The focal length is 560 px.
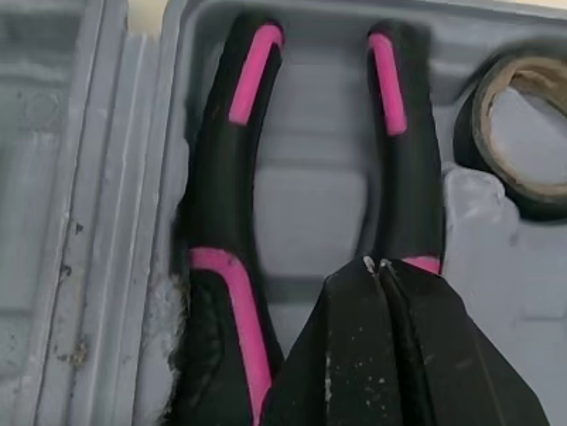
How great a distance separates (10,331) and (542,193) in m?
0.115

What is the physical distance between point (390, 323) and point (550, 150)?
0.083 metres

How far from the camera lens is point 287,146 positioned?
0.130 meters

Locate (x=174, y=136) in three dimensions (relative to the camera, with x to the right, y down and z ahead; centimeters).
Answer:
(-2.2, -1.5, 11.5)

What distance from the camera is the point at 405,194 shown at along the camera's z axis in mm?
112

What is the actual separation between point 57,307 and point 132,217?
21 mm

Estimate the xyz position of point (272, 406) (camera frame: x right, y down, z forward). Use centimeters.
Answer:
(-0.1, 2.2, 6.2)

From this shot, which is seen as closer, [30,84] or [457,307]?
[457,307]

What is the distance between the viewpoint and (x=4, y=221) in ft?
0.387

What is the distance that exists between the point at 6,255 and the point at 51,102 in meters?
0.036

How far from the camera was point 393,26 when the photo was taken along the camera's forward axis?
12.7 centimetres

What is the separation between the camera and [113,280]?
0.102m

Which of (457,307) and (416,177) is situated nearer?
(457,307)

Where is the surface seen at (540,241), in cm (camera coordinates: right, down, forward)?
(6.0, 0.7, 12.3)

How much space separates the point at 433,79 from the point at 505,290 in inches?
2.12

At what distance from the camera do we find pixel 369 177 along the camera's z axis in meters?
0.129

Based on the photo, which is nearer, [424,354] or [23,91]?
[424,354]

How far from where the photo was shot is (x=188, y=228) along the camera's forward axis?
110mm

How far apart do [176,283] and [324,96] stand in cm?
6.0

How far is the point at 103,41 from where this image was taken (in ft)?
0.387

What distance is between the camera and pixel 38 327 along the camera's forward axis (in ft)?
0.321
